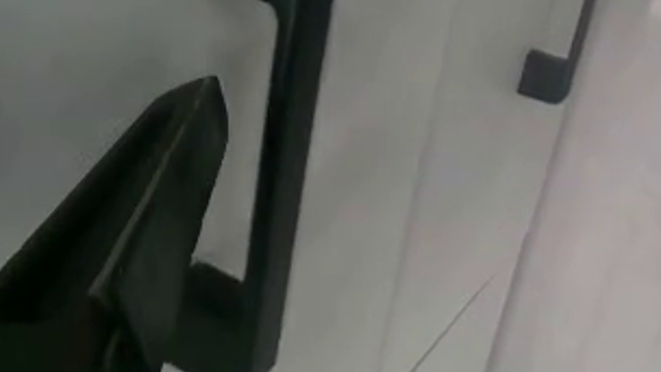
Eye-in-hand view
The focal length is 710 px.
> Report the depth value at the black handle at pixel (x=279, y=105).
0.141 metres
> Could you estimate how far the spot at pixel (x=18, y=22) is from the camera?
0.118 metres
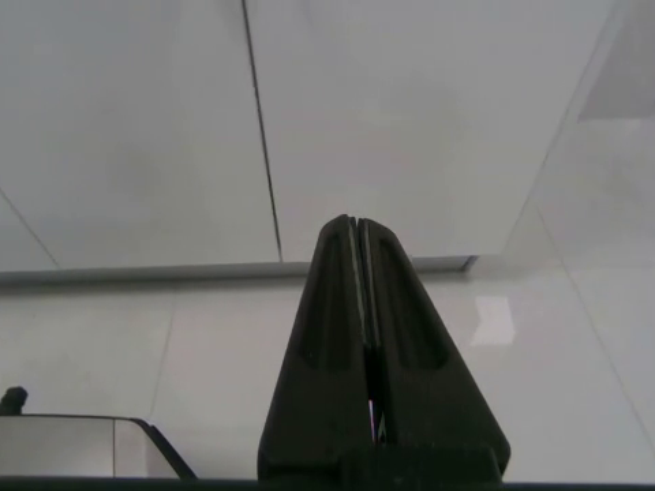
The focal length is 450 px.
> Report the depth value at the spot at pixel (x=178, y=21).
0.481 metres
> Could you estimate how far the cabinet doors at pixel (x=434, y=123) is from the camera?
0.597 metres
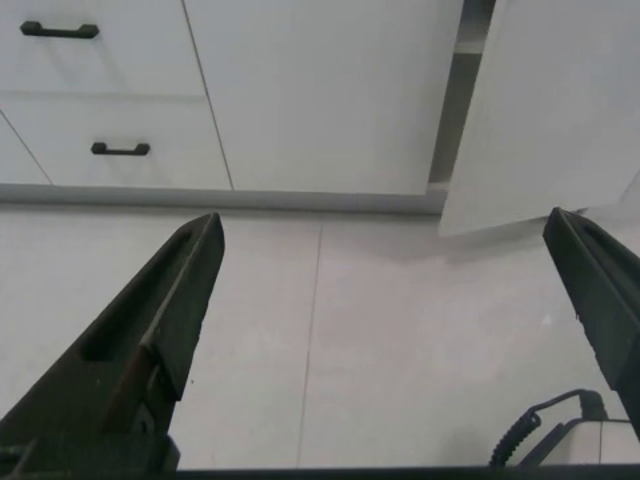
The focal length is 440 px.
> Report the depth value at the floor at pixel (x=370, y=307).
0.833 metres
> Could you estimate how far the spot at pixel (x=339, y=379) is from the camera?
0.746 metres
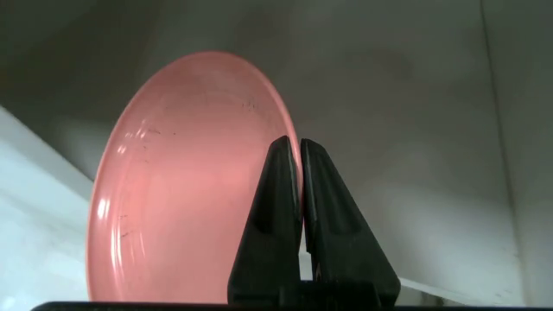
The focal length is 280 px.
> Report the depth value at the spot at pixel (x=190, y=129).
0.169 metres
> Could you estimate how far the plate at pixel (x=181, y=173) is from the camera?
0.173 metres
